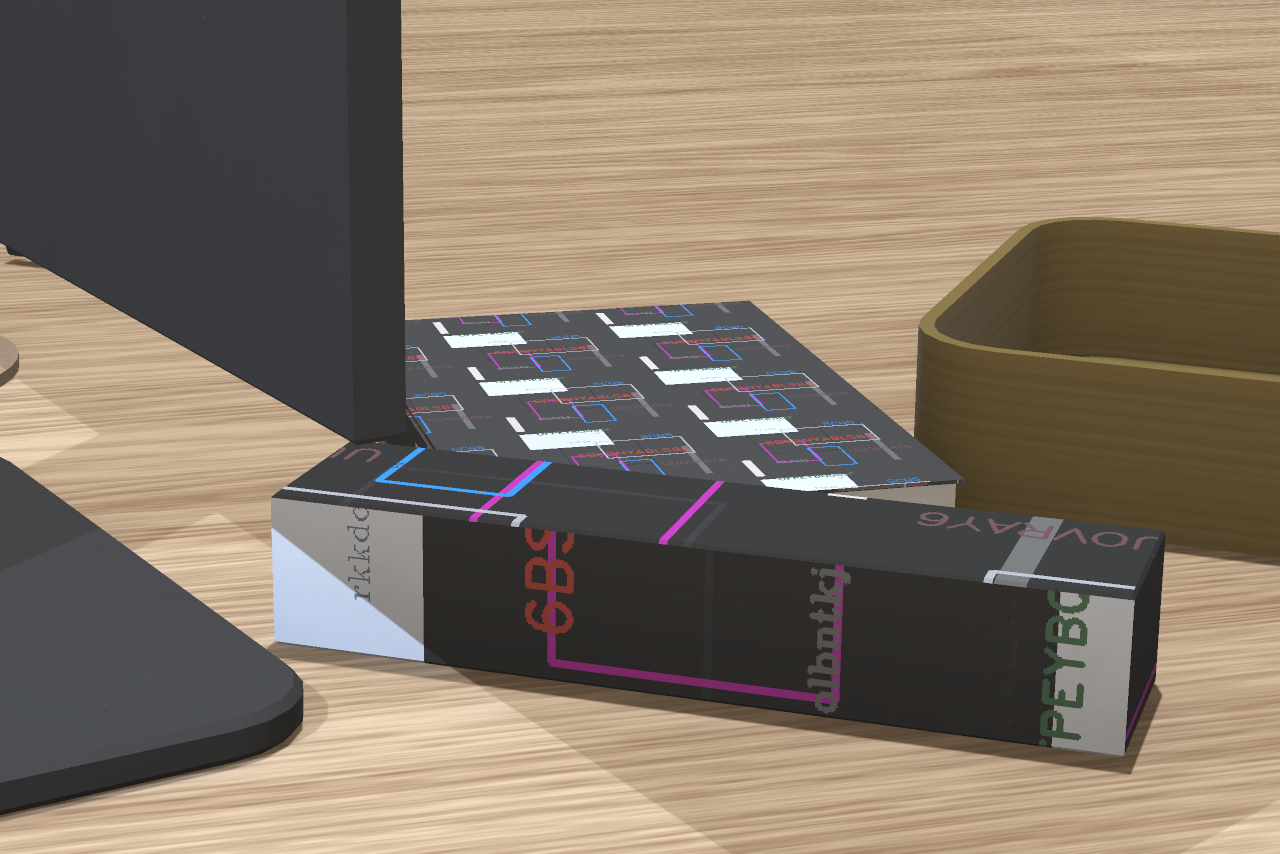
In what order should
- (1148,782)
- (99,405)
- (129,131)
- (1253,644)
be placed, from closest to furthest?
(129,131) → (1148,782) → (1253,644) → (99,405)

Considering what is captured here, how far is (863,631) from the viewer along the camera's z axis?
2.060 ft

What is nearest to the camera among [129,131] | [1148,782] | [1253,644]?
[129,131]

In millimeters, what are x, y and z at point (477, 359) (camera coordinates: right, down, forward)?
(-47, -20, 840)

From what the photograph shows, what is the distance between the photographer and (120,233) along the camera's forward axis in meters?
0.45

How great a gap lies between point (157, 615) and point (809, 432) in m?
0.20

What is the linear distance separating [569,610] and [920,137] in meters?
0.65

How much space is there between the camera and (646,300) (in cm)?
98.7

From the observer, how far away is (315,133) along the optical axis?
38.5 centimetres

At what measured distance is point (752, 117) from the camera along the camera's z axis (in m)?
1.30

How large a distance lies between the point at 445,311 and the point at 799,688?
0.36m

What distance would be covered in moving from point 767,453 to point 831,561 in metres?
0.13

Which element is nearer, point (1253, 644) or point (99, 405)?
point (1253, 644)

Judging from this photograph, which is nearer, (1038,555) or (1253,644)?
(1038,555)

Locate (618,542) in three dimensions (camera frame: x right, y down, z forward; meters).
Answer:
(-0.005, 0.026, 0.640)

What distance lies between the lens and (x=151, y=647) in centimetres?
64.6

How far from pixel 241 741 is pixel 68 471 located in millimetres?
212

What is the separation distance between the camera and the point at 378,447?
70.0 cm

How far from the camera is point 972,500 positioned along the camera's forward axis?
768 millimetres

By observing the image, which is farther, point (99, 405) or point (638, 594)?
point (99, 405)

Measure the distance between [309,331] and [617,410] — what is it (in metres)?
0.40

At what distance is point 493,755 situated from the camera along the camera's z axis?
2.019ft

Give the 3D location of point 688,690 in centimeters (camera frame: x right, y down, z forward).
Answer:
(1.1, 5.9, 64.5)
